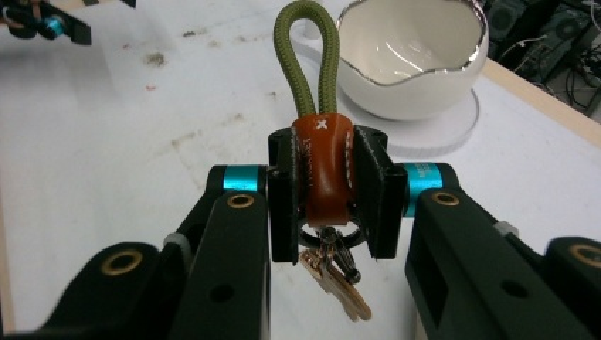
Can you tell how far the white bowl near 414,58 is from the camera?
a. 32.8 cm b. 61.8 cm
a. 32.8 cm
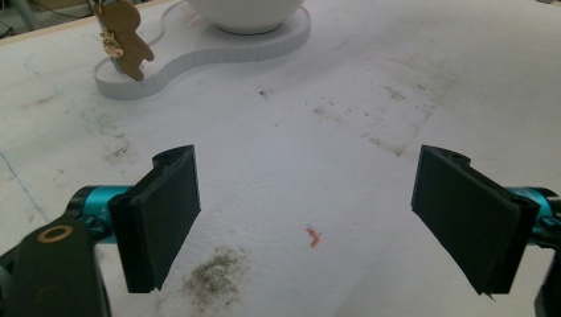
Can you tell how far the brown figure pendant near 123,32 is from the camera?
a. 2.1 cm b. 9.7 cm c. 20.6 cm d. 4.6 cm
c. 20.6 cm
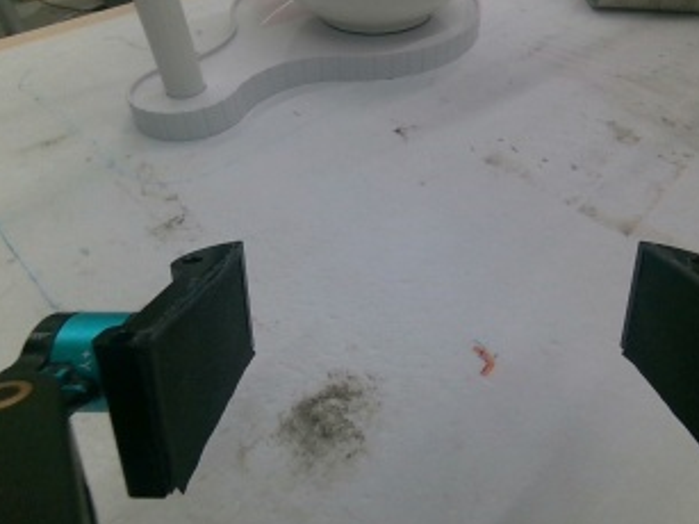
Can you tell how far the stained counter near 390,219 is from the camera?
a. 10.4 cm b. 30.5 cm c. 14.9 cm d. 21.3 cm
d. 21.3 cm
